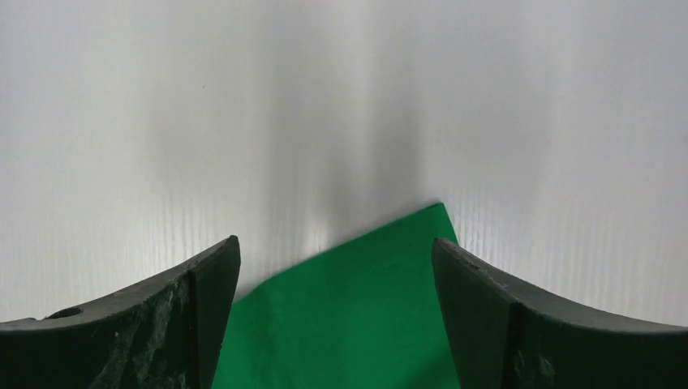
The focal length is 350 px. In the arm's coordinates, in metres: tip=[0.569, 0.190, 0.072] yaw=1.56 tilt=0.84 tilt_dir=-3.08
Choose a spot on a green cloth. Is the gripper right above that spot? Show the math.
Green cloth: at (335, 327)
Where the gripper would land: (343, 232)
Gap right in the picture ≈ -0.004 m
Gap up in the picture ≈ -0.054 m
Picture right, in the arm's axes = (cos(yaw), sin(yaw)) = (cos(1.56), sin(1.56)) = (0.011, 1.000)
Picture up, in the arm's axes = (-sin(yaw), cos(yaw)) = (-1.000, 0.011)
Move = gap right × picture right + gap up × picture up = -0.004 × (0.011, 1.000) + (-0.054) × (-1.000, 0.011) = (0.054, -0.005) m
New position = tip + move = (0.569, 0.190) + (0.054, -0.005) = (0.623, 0.185) m
Distance to move = √(0.054² + (-0.005)²) = 0.054 m
Lined up (within 0.02 m)? 0.054 ≥ 0.02, so no
